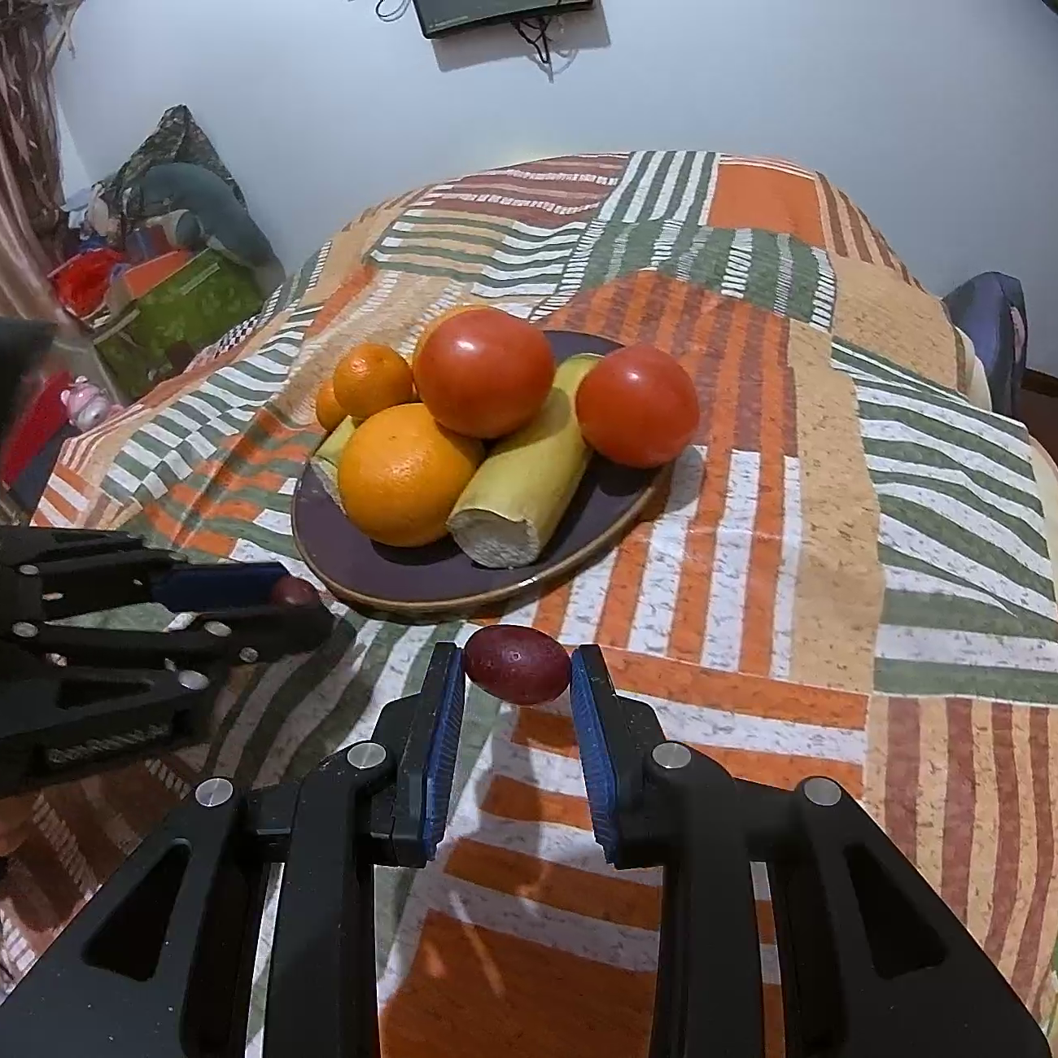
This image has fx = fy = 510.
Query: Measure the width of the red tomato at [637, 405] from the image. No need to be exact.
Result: Approximately 0.04 metres.
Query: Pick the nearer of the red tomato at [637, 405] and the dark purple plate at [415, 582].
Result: It's the red tomato.
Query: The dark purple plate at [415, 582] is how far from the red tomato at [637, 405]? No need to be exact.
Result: About 0.11 metres.
